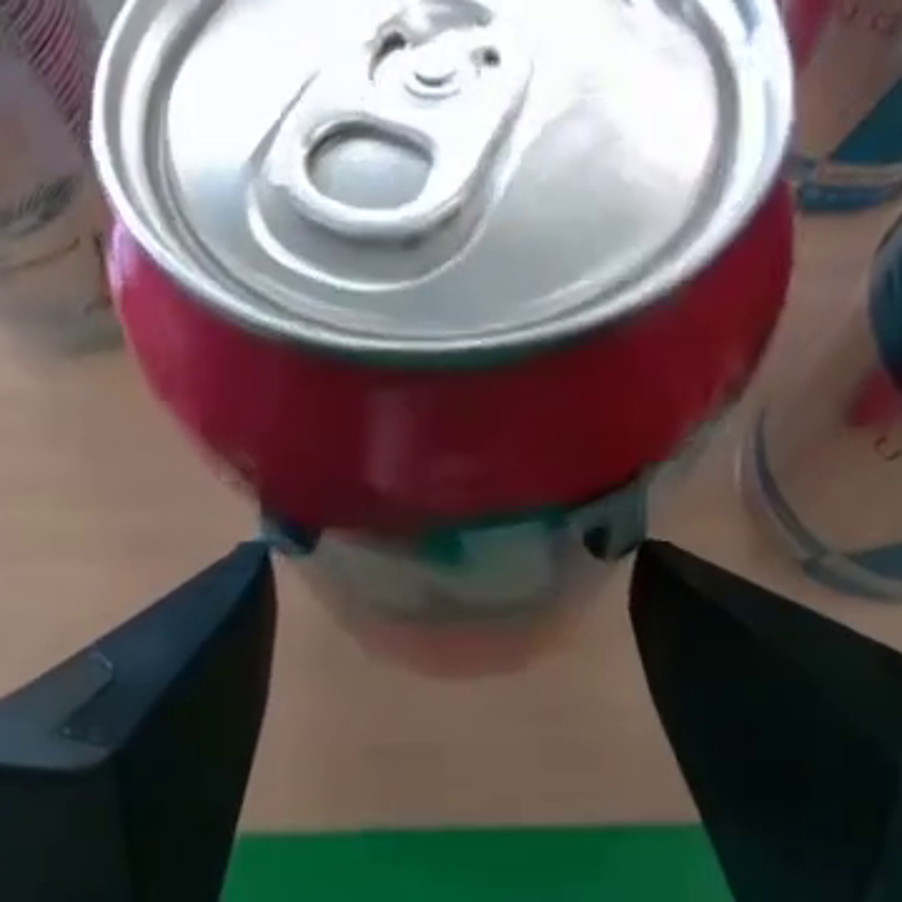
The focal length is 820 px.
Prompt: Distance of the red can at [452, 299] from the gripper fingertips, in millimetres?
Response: 61 millimetres.

